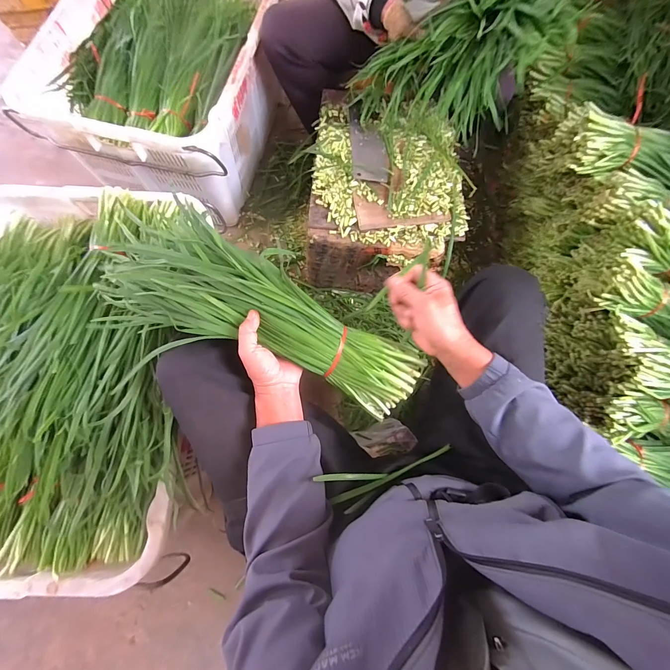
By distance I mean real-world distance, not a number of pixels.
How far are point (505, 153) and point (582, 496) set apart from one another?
3.680 feet

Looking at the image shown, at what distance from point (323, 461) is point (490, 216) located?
3.338 ft

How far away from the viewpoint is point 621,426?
0.596 meters

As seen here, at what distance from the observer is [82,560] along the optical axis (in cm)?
46.9

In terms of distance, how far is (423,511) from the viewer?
1.178 feet

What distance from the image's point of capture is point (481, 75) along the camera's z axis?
62.0 centimetres

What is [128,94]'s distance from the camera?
0.791 m

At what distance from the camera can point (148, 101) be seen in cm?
78.5

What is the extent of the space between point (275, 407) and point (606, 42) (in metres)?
1.400

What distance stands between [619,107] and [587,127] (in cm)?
54.8

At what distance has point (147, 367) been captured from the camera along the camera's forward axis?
1.645ft

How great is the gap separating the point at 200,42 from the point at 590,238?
1.053m

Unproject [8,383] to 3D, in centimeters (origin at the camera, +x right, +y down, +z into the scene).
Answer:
(-48.2, 7.2, 46.7)

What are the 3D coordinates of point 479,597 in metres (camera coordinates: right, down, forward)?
(0.116, 0.211, 0.253)

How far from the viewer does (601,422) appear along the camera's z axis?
24.38 inches

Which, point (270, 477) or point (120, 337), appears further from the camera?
point (120, 337)

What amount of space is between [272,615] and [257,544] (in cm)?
8.2

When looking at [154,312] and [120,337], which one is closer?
[154,312]

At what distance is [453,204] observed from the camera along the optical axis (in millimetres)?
760

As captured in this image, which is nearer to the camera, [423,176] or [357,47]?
[423,176]

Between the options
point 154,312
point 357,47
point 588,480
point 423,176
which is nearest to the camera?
point 588,480

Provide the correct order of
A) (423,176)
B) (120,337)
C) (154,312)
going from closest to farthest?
(154,312)
(120,337)
(423,176)

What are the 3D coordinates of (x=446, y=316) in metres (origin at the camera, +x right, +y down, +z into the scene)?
(0.147, -0.024, 0.415)
